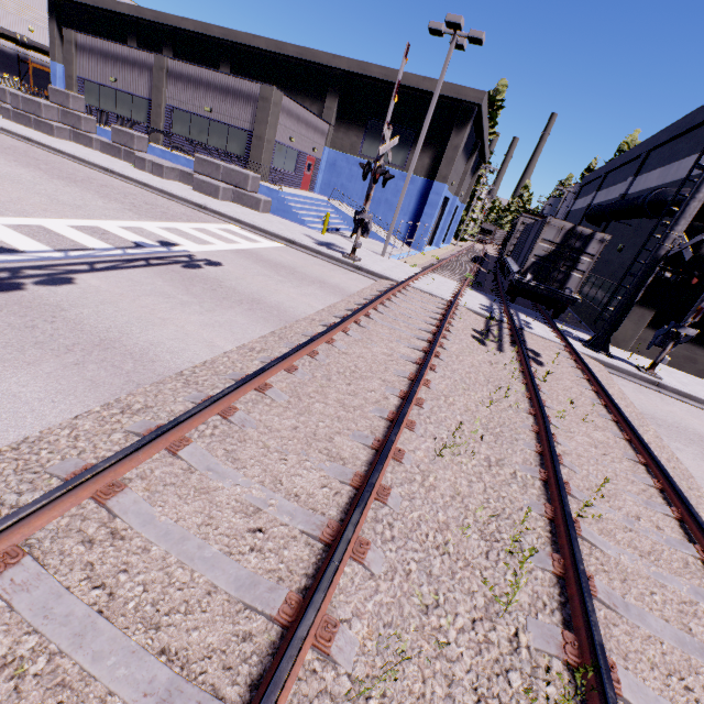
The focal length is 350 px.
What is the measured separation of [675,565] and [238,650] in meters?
5.33

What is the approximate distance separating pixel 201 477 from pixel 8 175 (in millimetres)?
15260

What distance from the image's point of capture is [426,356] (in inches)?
311

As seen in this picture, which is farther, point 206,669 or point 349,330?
point 349,330

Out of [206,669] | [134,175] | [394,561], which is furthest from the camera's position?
[134,175]

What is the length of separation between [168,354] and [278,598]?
407cm

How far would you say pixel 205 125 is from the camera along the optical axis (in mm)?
22609

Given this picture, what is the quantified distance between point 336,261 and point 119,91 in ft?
73.6

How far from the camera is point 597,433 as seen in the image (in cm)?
731

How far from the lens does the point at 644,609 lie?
3666mm

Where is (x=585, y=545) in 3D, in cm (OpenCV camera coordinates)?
(284, 235, 428)

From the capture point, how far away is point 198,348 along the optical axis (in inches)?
232

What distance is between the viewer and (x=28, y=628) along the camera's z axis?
6.99ft

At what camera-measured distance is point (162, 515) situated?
299cm

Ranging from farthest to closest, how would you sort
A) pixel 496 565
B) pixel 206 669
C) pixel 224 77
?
pixel 224 77 → pixel 496 565 → pixel 206 669

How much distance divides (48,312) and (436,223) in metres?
33.4

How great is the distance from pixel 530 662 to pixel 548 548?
1415 mm

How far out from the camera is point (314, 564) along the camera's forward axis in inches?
119

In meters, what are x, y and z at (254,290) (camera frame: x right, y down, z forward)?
(-2.53, -1.59, 9.14)

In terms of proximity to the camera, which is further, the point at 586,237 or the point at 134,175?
the point at 134,175

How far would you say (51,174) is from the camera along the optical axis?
14141 millimetres

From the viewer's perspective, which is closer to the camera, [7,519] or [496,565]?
[7,519]

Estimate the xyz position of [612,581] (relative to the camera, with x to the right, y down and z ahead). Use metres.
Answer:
(2.87, 2.53, 3.88)
